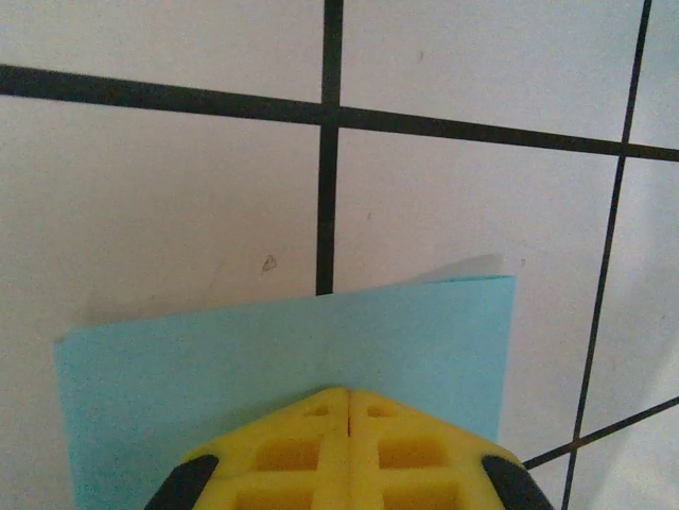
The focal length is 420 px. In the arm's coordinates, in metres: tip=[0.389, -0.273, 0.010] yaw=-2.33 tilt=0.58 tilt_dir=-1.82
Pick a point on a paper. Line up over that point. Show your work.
Paper: at (424, 340)
Going straight down, the gripper lands at: (342, 409)
Error right in the picture ≈ 0.022 m
Error up in the picture ≈ 0.012 m
Picture right, in the arm's axes = (cos(yaw), sin(yaw)) = (cos(-2.33), sin(-2.33)) = (-0.688, -0.725)
Picture up, in the arm's axes = (-sin(yaw), cos(yaw)) = (0.725, -0.688)
Move = error right · picture right + error up · picture up = 0.022 · (-0.688, -0.725) + 0.012 · (0.725, -0.688) = (-0.006, -0.024) m
Target = tip + move = (0.389, -0.273) + (-0.006, -0.024) = (0.383, -0.297) m
Distance to move = √((-0.006)² + (-0.024)²) = 0.025 m
Lined up already (within 0.02 m)? 0.025 ≥ 0.02, so no
